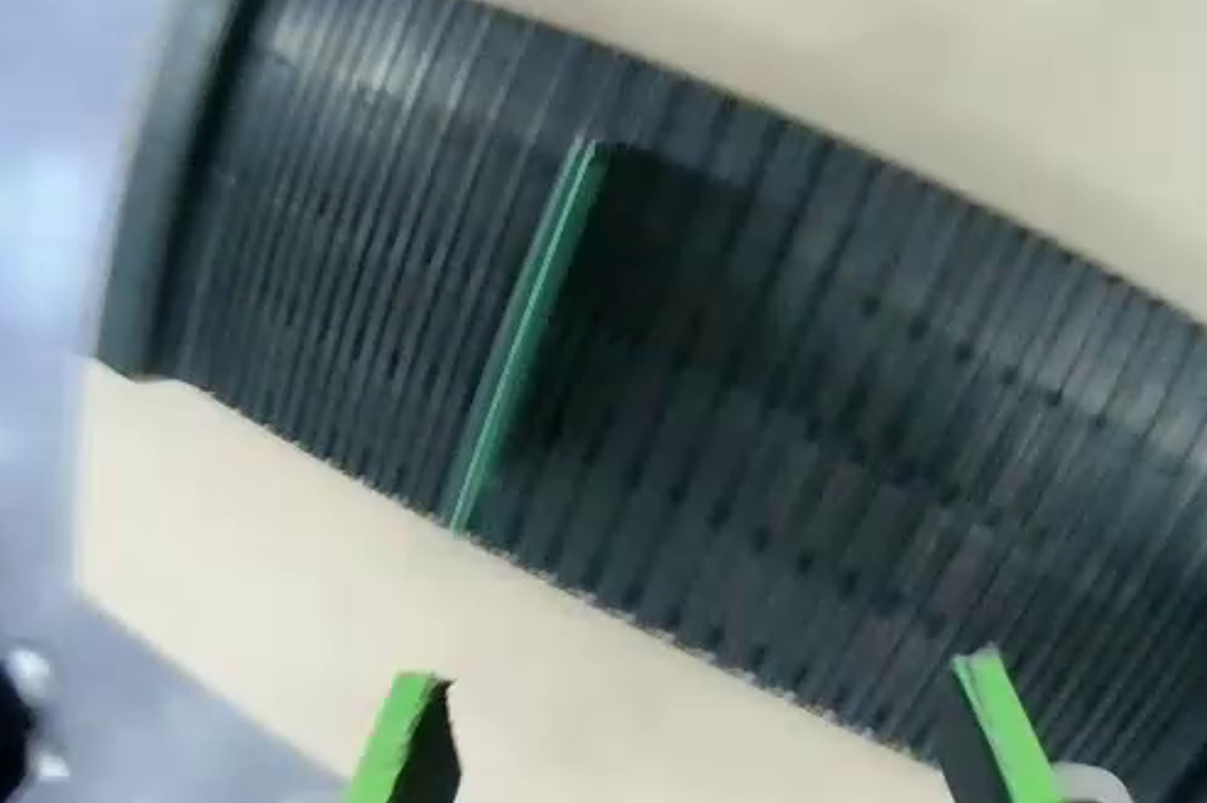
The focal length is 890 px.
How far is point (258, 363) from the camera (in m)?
0.311
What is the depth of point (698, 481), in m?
0.288
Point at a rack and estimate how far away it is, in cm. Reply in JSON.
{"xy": [951, 500], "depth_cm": 27.2}
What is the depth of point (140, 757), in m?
1.679
